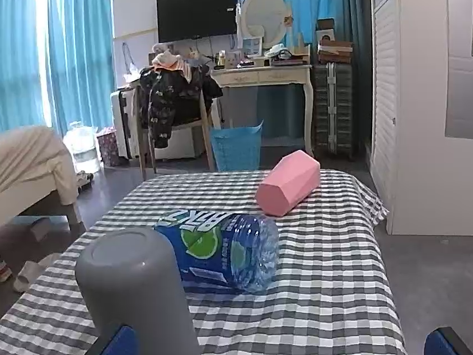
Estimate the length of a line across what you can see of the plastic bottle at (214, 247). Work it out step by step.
Actual size ≈ 6.4 cm
Endpoints: (211, 283), (219, 212)
Size in pixels = √((219 - 211)² + (283 - 212)²) = 71 px
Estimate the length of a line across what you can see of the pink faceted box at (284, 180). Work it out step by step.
Actual size ≈ 5.6 cm
Endpoints: (273, 169), (303, 199)
Size in pixels = √((303 - 273)² + (199 - 169)²) = 42 px
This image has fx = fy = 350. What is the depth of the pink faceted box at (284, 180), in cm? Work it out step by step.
Distance from the camera = focal length × actual size / size in pixels = 350 × 5.6 / 42 = 46.7 cm
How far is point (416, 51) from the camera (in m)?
1.082
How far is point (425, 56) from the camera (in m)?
1.085
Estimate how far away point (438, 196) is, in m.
1.323
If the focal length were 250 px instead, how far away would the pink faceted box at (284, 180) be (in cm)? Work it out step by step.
Distance from the camera = focal length × actual size / size in pixels = 250 × 5.6 / 42 = 33.3 cm
